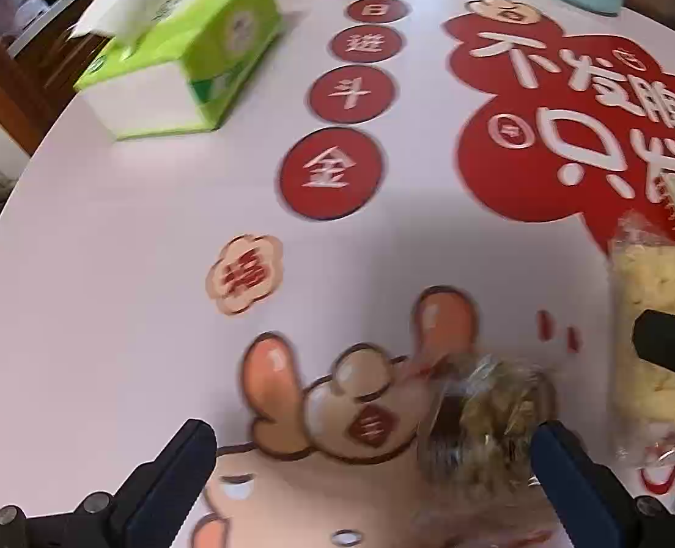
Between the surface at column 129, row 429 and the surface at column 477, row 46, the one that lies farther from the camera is the surface at column 477, row 46.
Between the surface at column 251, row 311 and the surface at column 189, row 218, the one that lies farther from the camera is the surface at column 189, row 218.
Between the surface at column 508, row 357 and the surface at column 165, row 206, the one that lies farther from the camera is the surface at column 165, row 206.
